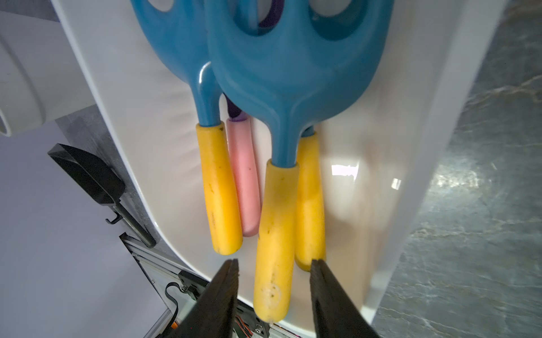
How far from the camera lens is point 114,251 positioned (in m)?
0.46

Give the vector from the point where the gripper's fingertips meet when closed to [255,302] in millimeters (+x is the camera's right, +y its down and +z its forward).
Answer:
(-12, 35, 30)

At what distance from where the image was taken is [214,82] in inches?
3.95

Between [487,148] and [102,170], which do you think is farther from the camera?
[102,170]

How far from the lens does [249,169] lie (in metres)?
0.14

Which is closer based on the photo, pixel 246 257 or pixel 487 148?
pixel 487 148

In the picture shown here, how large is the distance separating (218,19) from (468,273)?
200 millimetres

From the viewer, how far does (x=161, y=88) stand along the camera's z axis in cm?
12.2

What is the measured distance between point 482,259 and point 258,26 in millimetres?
178

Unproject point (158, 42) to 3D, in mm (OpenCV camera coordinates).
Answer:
(-57, -58, 96)

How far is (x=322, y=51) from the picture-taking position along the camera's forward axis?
73mm

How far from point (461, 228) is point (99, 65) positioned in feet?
0.71

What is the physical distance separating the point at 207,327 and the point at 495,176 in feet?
0.47

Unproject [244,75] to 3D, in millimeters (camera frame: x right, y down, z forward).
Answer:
(-11, -35, 81)

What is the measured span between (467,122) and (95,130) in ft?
1.29

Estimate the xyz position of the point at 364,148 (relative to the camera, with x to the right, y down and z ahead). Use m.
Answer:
(0.055, -0.009, 0.114)

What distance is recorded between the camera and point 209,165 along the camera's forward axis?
0.393ft

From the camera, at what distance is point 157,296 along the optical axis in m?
0.56

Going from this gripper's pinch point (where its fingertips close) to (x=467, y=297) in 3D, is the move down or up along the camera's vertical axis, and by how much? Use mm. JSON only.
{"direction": "down", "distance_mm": 36}

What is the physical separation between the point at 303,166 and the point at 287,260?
0.05 metres

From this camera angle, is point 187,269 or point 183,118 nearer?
point 183,118

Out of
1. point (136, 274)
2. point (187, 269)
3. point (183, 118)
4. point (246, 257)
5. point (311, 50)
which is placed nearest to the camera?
point (311, 50)

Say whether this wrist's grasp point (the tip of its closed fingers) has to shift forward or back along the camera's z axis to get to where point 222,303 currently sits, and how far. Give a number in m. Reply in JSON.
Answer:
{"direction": "back", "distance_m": 0.027}

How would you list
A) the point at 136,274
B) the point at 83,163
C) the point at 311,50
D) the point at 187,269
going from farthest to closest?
the point at 136,274
the point at 187,269
the point at 83,163
the point at 311,50

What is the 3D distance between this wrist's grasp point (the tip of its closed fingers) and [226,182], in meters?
0.06

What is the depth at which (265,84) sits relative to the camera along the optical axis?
0.08m

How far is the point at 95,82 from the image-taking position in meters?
0.10
